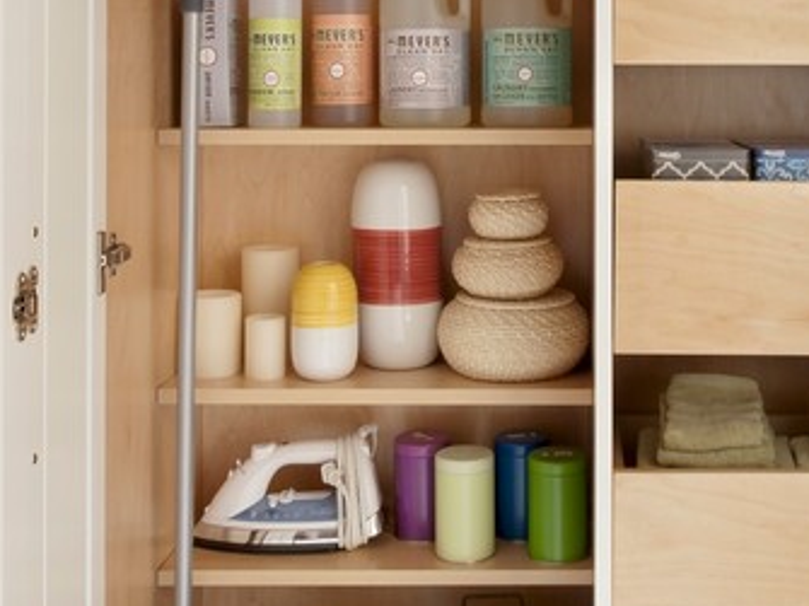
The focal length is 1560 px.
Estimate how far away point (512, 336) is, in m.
2.010
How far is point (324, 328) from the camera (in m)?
2.064
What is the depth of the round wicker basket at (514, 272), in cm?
204.5
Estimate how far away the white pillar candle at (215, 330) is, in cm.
209.2
